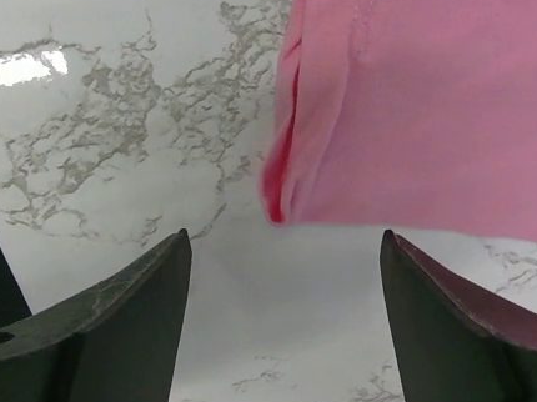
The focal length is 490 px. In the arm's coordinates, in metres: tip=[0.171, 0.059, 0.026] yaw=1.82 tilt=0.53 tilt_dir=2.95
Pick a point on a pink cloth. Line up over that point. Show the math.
Pink cloth: pixel (485, 71)
Spot straight below the gripper: (269, 221)
Gap right in the picture ≈ 0.074 m
Gap up in the picture ≈ 0.048 m
Picture right, in the arm's axes = (cos(yaw), sin(yaw)) = (cos(1.82), sin(1.82)) = (-0.247, 0.969)
Picture up, in the arm's axes = (-sin(yaw), cos(yaw)) = (-0.969, -0.247)
Move = gap right × picture right + gap up × picture up = 0.074 × (-0.247, 0.969) + 0.048 × (-0.969, -0.247) = (-0.065, 0.060) m
New position = tip + move = (0.171, 0.059) + (-0.065, 0.060) = (0.106, 0.119) m
Distance to move = √((-0.065)² + 0.060²) = 0.088 m
Already lined up (within 0.02 m)? 0.088 ≥ 0.02, so no
